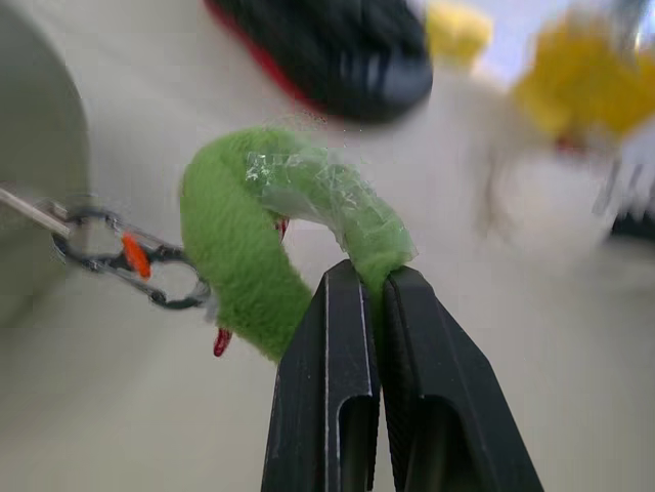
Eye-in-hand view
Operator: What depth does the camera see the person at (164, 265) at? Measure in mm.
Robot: Not in the image
Operator: how far is the surface at (202, 260) from the surface at (381, 325) in real life
Measure in mm.
Robot: 46
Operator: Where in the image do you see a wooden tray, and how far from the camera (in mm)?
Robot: Wooden tray not found
